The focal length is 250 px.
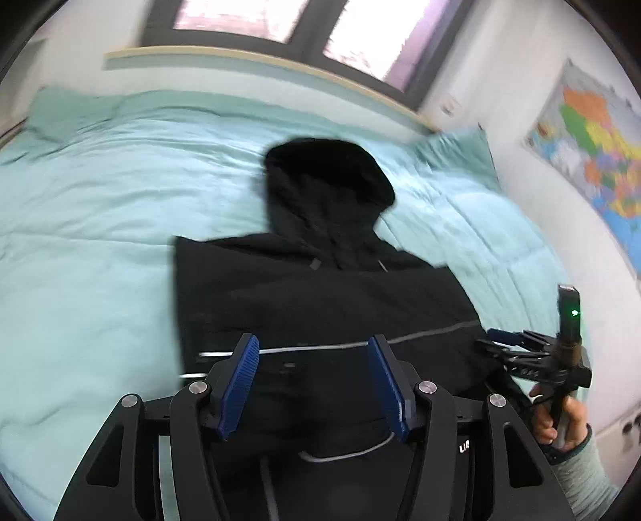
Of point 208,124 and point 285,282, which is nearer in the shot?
point 285,282

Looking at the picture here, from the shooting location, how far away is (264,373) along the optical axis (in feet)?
0.706

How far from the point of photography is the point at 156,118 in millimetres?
471

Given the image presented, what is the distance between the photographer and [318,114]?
79.2 cm

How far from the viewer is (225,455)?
14.9 cm

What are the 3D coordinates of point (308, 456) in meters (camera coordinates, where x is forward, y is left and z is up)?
(0.173, 0.008, -0.162)

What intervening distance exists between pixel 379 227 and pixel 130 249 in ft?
1.545

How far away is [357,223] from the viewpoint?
43.7 centimetres

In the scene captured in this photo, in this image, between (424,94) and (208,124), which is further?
(424,94)

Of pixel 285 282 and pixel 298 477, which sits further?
pixel 285 282

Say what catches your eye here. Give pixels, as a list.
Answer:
- colourful wall map (592, 160)

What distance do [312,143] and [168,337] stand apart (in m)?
0.379

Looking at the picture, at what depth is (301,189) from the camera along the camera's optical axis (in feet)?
1.449

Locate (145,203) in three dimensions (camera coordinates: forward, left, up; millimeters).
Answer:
(303, 264, 105)

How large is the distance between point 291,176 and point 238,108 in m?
0.424

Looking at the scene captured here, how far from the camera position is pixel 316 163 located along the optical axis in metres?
0.451

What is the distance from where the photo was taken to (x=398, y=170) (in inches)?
32.74

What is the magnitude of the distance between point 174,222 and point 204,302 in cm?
15.2
